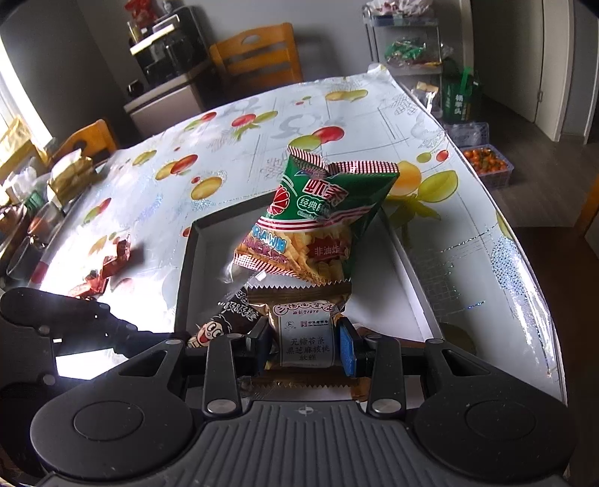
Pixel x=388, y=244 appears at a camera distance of 23 cm.
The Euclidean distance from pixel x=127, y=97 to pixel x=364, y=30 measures 127 cm.
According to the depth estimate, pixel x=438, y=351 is 8 cm from the camera.
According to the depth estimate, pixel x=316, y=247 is 20 cm from the camera.
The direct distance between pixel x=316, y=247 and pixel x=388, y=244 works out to 7 cm.
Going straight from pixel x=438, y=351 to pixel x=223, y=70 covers 152 cm.
